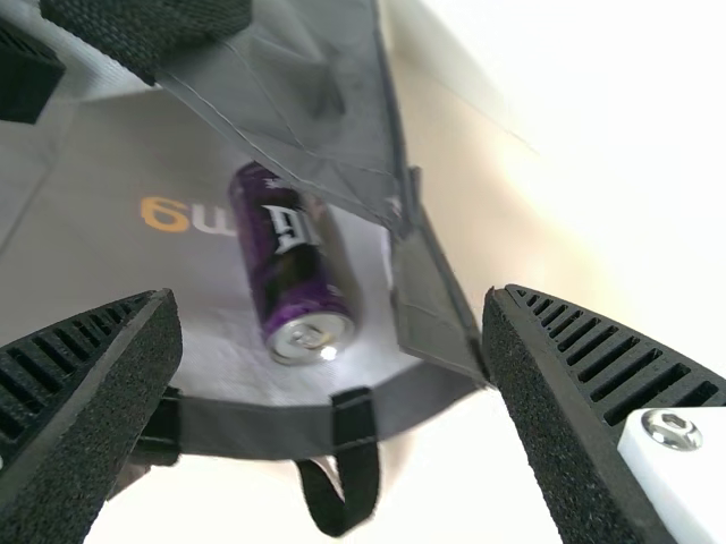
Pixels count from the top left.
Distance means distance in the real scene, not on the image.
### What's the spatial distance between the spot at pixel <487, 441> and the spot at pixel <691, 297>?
19.3cm

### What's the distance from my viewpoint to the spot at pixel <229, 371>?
25.3cm

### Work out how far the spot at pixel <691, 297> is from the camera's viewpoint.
33.1cm

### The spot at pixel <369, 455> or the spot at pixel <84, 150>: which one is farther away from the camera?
the spot at pixel <84, 150>

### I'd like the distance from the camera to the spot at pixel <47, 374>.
7.8cm

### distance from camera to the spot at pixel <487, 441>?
29.3cm

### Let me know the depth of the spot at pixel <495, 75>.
39.3cm

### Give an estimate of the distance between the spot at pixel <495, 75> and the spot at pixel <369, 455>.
33.2cm

